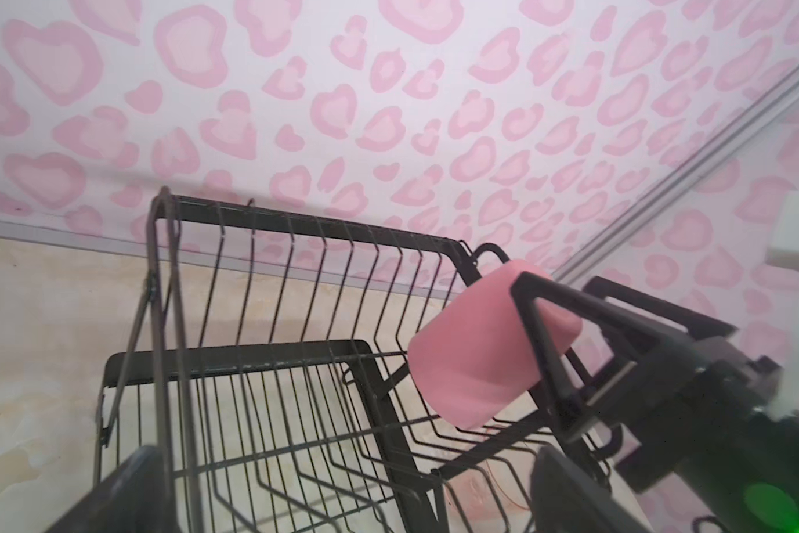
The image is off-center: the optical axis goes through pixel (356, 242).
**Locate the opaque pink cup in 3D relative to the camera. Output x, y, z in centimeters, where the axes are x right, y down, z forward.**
8.6, 7.1, 25.8

